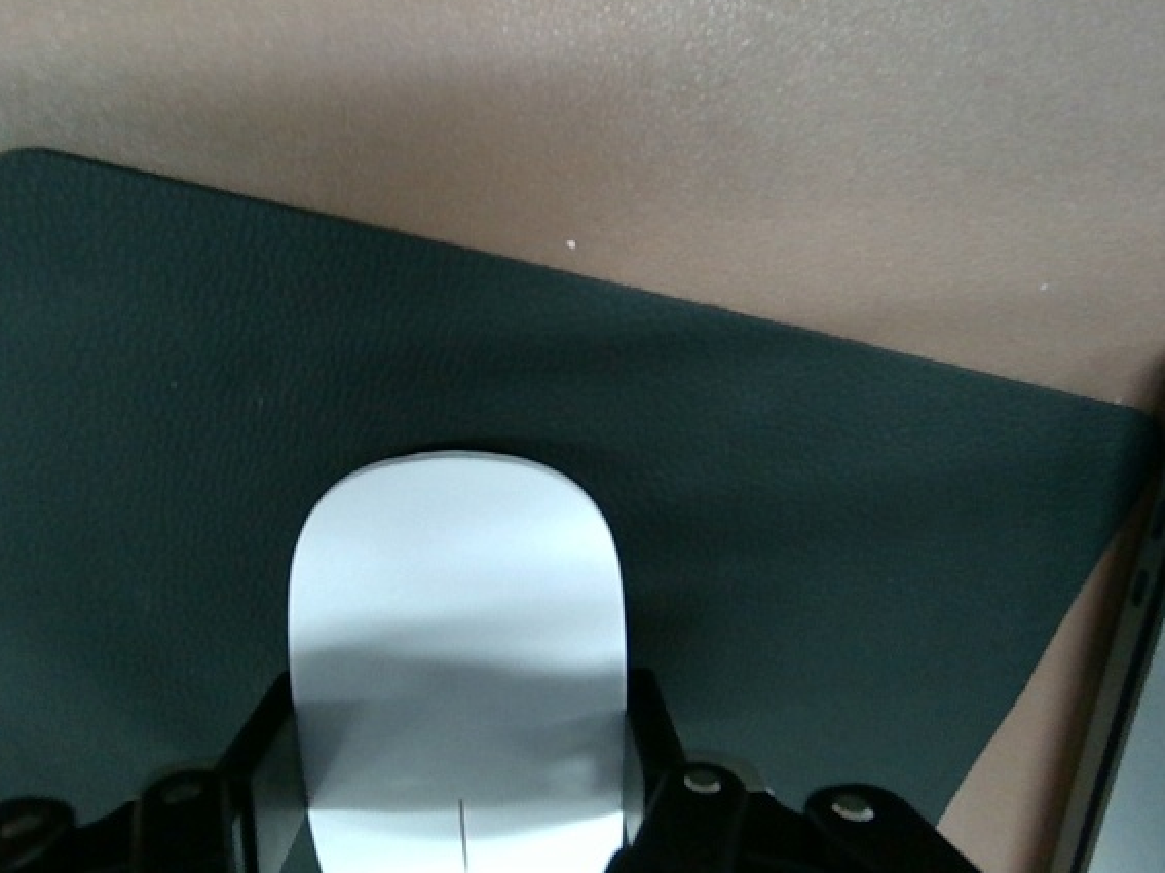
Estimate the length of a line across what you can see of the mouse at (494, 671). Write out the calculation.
True size ~ 5.9 cm
Endpoints: (289, 681), (626, 665)
Apparent size = sqrt((626 - 289)**2 + (681 - 665)**2) = 337 px
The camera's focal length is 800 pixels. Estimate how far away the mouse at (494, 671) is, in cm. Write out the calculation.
Distance from the camera = focal length * true size / apparent size = 800 * 5.9 / 337 = 14.0 cm
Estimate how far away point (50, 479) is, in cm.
14.4
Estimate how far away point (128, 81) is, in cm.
12.0
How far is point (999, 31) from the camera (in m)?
0.120
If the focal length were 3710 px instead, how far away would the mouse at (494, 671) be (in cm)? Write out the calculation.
Distance from the camera = focal length * true size / apparent size = 3710 * 5.9 / 337 = 65.0 cm
